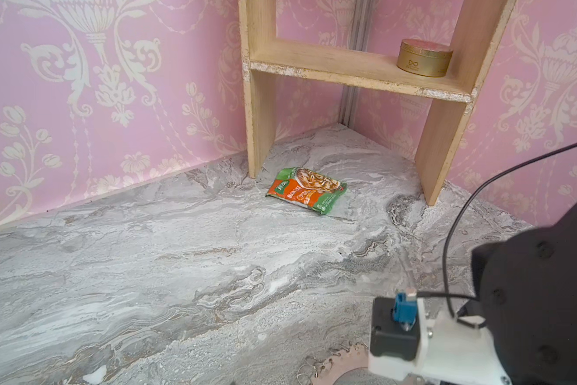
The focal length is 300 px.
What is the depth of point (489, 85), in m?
0.648
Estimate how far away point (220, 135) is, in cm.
66.9
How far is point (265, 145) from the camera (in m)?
0.675
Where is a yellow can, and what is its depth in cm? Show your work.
Location: (424, 58)
Endpoints: (399, 52), (449, 63)
Span in pixels = √((449 − 399)² + (63 − 52)²) = 51 px
Physical span ≈ 9.3 cm
Distance from the camera = focal length × physical span / span in pixels = 300 × 9.3 / 51 = 54.7 cm
